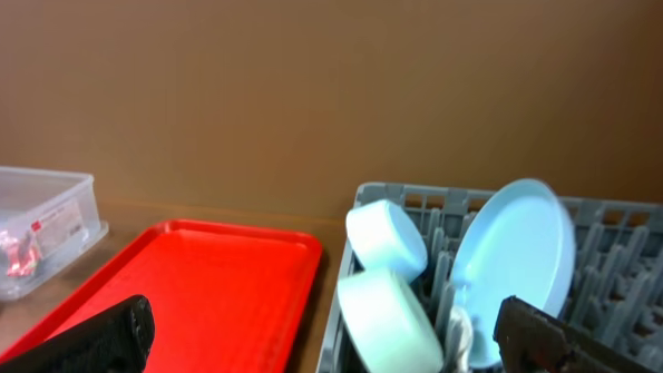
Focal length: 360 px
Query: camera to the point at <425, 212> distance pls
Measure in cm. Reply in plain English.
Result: I'd estimate 57.3 cm.
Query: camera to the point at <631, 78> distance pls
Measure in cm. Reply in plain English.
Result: I'd estimate 50.4 cm.
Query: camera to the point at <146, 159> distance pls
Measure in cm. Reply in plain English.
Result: I'd estimate 67.7 cm.
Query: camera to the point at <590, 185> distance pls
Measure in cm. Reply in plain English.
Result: I'd estimate 57.4 cm.
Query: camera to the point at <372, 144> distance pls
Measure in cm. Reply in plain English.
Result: I'd estimate 59.9 cm.
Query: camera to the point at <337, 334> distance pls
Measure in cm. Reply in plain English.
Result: I'd estimate 30.6 cm.
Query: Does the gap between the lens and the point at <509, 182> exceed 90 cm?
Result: Nope
